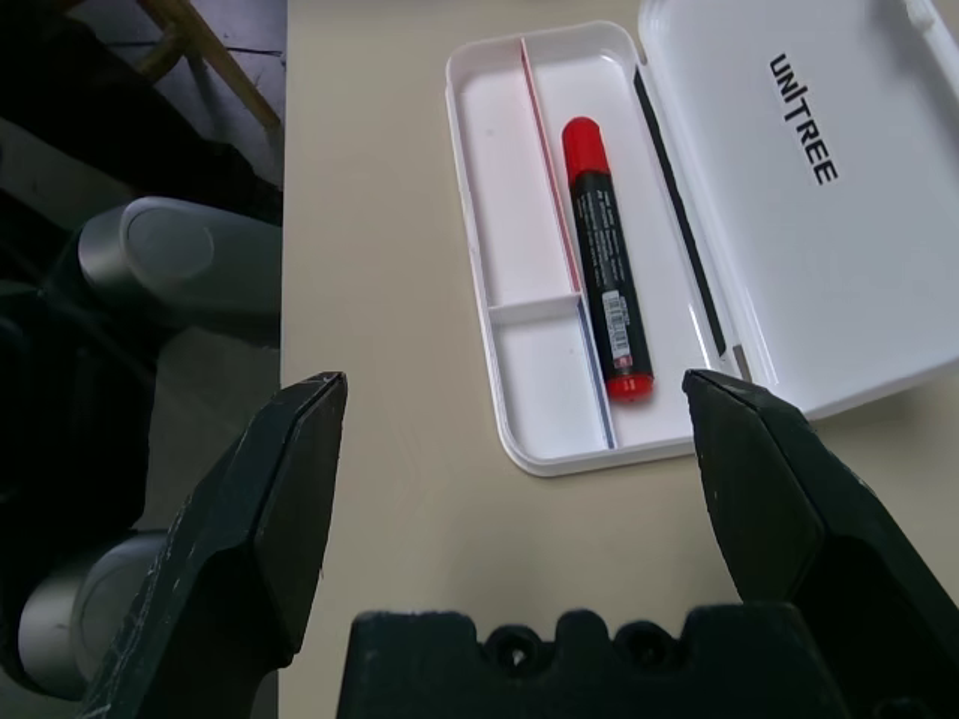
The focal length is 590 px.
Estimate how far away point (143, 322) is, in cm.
40.5
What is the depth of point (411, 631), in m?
0.06
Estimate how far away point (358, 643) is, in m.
0.06
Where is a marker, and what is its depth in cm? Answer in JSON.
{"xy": [610, 291], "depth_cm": 22.0}
